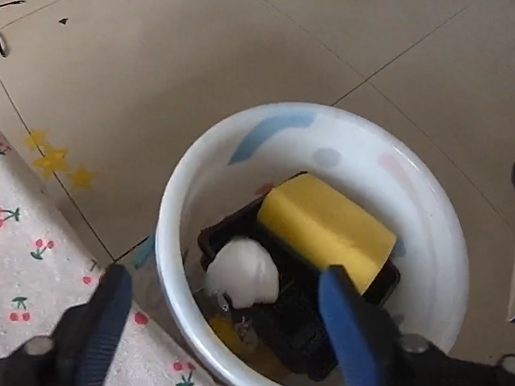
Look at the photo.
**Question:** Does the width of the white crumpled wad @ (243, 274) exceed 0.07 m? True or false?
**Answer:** False

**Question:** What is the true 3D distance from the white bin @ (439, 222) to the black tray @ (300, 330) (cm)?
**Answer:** They're about 11.6 cm apart.

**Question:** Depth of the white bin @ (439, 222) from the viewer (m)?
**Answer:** It's about 0.216 m away.

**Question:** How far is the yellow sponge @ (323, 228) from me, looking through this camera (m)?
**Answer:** About 0.221 m.

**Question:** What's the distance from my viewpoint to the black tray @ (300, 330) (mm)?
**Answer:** Maybe 208 mm.

